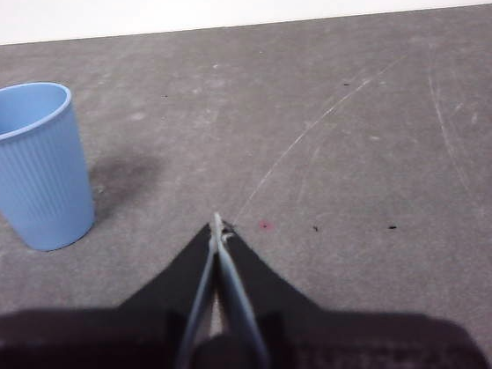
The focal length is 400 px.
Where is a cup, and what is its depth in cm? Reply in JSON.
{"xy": [21, 161], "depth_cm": 24.7}
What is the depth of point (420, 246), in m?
0.26
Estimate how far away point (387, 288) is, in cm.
23.9
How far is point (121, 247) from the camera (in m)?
0.29
